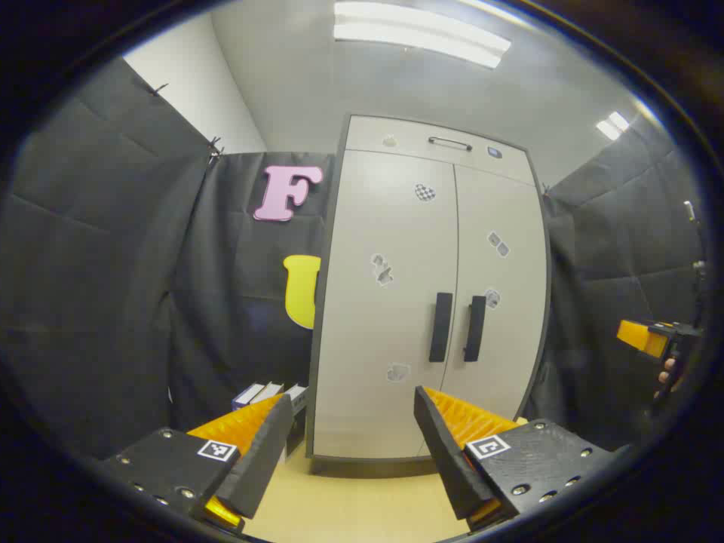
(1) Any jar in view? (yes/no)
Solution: no
(2) How far off is point (446, 148) from whoever took this picture in inches?
Solution: 21.0 inches
(3) how about the pale grey double-door shoe cabinet, is it farther than 10 inches from the camera
(yes/no)
Solution: yes
